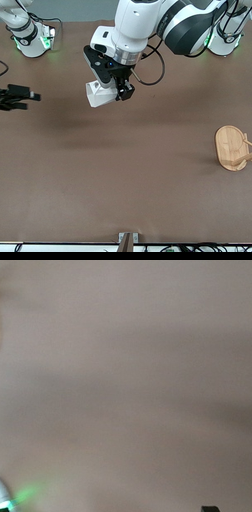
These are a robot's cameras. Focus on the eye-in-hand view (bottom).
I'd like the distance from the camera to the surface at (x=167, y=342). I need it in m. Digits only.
0.541
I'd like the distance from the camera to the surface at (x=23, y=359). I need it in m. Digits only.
0.831
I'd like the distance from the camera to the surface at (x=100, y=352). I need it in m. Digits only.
0.650
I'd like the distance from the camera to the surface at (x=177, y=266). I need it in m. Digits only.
0.502
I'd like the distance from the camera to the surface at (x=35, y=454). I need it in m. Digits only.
0.895
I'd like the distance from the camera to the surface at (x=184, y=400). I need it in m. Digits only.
0.543
